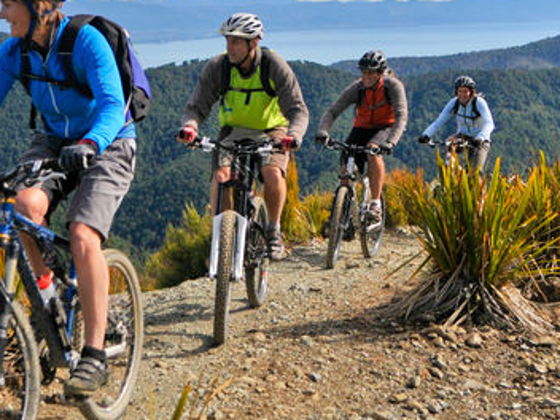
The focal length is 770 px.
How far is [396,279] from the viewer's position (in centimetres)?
729

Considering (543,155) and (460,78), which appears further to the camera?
(460,78)

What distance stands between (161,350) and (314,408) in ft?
4.80

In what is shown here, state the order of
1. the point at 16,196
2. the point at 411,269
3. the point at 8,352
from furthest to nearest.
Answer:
the point at 411,269, the point at 8,352, the point at 16,196

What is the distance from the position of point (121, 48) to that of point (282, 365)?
90.8 inches

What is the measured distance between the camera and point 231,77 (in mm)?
5964

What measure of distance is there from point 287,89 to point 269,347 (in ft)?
6.41

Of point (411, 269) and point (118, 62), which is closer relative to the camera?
point (118, 62)

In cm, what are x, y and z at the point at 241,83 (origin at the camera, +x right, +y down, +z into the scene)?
(-31, -99, 593)

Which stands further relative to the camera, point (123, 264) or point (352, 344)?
point (352, 344)

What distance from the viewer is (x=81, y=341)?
3.99 meters

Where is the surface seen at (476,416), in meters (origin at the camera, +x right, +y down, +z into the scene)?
(1.02, 1.05, 4.24)

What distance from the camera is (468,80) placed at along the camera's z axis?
955 cm

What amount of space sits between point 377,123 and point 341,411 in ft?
13.7

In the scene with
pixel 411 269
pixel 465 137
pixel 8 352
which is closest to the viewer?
pixel 8 352

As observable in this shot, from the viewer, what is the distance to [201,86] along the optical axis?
6.03 m

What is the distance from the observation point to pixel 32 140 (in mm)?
3854

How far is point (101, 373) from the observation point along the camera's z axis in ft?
12.0

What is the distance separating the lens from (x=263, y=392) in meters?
4.63

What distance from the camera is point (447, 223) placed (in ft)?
18.1

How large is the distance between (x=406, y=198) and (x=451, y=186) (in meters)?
1.74

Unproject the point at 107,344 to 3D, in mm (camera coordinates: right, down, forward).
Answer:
(-916, 697, 4153)

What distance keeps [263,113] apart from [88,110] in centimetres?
237
